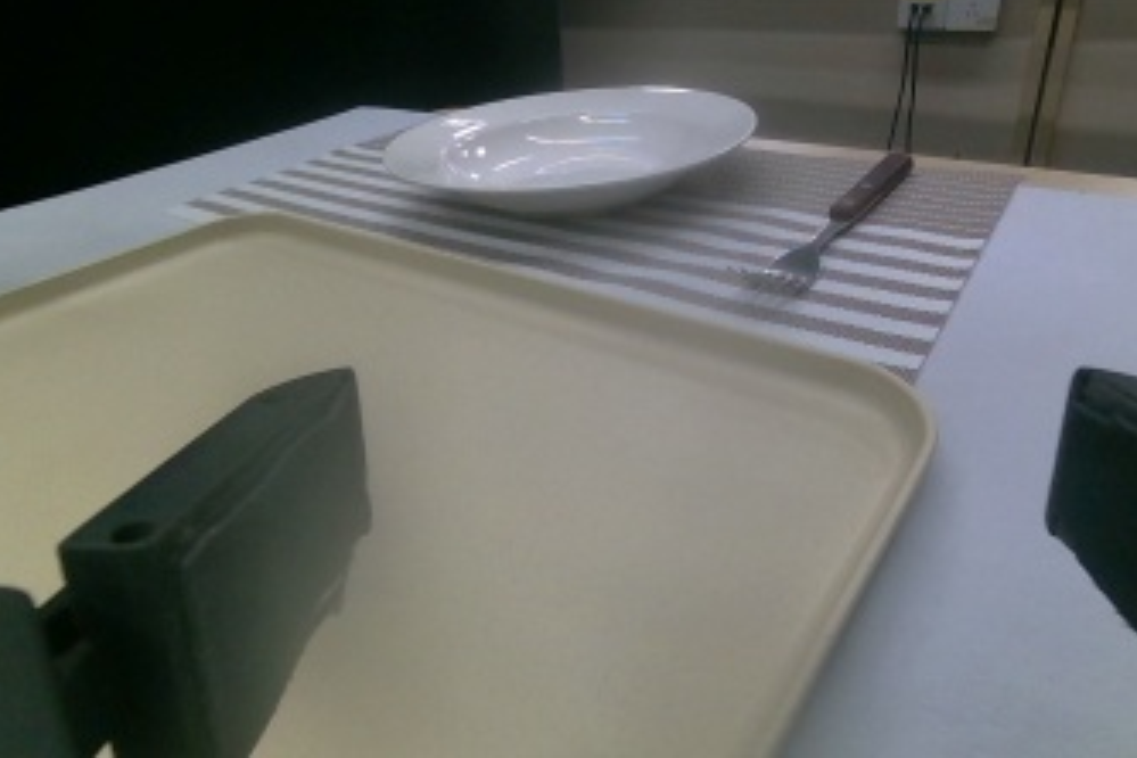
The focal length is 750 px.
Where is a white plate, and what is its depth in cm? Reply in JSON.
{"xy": [561, 151], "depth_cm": 48.4}
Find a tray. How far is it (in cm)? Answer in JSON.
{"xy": [647, 469], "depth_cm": 21.3}
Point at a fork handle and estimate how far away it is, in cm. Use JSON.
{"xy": [886, 175], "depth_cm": 40.0}
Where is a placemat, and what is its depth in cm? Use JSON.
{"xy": [660, 254], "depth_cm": 35.1}
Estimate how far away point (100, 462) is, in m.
0.23
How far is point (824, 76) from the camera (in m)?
1.48
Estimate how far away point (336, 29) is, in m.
0.99
